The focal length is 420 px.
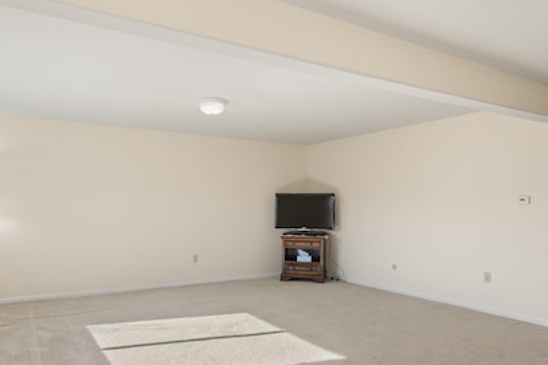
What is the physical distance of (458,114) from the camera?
5.11 metres

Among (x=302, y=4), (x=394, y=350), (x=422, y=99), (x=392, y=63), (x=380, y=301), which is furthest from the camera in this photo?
(x=380, y=301)

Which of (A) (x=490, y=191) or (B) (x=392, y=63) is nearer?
(B) (x=392, y=63)

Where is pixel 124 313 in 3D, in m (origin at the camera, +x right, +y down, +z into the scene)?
(-1.64, 1.44, 4.50)

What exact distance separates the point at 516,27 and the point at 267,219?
491cm

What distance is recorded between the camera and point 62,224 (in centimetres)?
528

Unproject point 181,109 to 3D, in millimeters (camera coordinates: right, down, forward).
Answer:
(-1028, -807, 4702)

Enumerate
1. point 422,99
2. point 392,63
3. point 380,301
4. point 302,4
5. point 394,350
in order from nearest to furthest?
1. point 302,4
2. point 392,63
3. point 394,350
4. point 422,99
5. point 380,301

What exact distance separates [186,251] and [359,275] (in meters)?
2.63

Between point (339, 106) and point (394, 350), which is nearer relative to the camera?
point (394, 350)

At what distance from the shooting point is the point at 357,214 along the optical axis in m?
6.53

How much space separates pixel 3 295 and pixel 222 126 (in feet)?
11.2

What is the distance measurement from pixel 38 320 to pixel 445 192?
484cm

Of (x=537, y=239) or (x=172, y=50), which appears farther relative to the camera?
(x=537, y=239)

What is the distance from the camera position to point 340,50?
7.97 feet

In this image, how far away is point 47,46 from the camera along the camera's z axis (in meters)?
2.83

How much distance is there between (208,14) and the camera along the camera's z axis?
6.46 feet

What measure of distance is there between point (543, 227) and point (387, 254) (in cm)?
205

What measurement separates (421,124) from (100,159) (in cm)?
423

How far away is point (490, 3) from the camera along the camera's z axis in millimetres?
2299

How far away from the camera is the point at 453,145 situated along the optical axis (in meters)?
5.24

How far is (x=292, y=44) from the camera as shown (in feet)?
7.34

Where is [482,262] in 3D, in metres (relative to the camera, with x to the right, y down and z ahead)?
(2.36, 0.91, 4.89)
